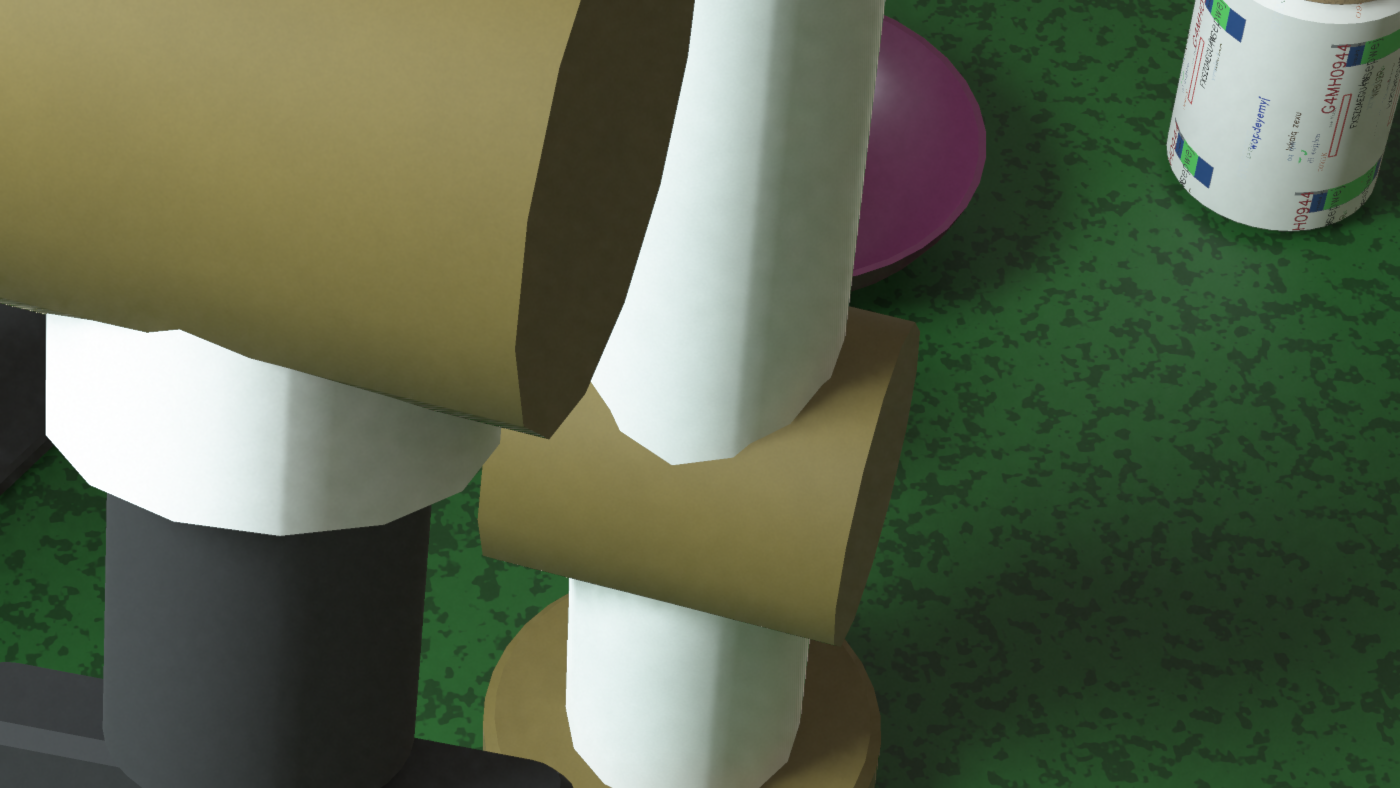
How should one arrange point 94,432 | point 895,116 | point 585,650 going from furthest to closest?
point 895,116, point 585,650, point 94,432

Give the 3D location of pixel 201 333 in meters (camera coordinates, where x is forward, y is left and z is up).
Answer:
(0.552, 0.081, 0.010)

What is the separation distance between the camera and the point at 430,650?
123.5 centimetres

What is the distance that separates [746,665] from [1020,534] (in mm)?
218

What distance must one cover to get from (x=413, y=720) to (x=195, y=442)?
0.094 m

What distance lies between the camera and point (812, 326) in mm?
995

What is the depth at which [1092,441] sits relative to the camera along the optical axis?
4.333 feet

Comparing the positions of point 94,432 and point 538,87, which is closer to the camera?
point 538,87

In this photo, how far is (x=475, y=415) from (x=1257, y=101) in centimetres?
84.9

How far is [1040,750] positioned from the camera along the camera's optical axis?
1.217 meters

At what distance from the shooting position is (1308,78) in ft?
4.383

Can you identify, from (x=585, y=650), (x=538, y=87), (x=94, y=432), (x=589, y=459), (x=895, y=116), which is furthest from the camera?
(x=895, y=116)

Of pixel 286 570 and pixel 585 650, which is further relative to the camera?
pixel 585 650

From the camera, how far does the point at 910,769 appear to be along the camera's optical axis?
3.966ft

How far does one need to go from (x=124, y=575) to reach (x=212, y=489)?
1.74 inches

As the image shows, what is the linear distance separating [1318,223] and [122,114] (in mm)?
940

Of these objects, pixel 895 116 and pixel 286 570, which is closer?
pixel 286 570

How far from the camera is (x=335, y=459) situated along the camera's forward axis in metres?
0.567

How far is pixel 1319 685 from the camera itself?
1.244 meters

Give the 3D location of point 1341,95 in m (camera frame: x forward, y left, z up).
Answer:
(1.344, -0.255, 0.119)

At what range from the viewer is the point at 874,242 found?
4.529ft

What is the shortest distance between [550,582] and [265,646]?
66.4 cm

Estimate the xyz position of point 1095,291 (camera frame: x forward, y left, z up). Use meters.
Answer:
(1.377, -0.161, 0.042)
